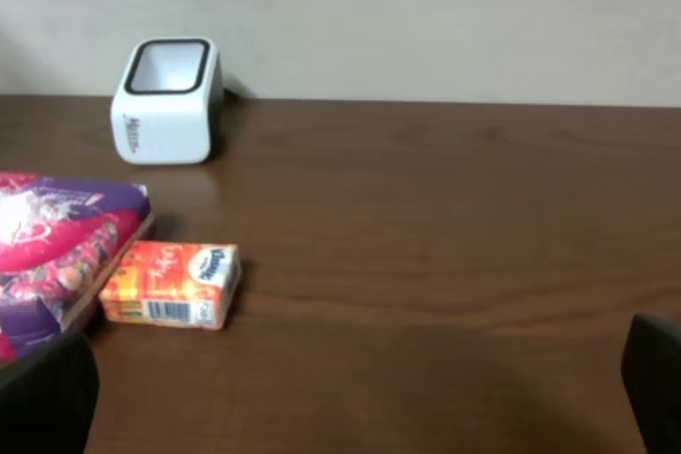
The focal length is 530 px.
In the real world, the longest dimension of the bar wrapper at 171,281 is about 2.9 inches.
Judging by eye, the bar wrapper at 171,281 is 12.0 inches from the camera.
A grasp on the bar wrapper at 171,281 requires a jaw opening of about 2.0 inches.
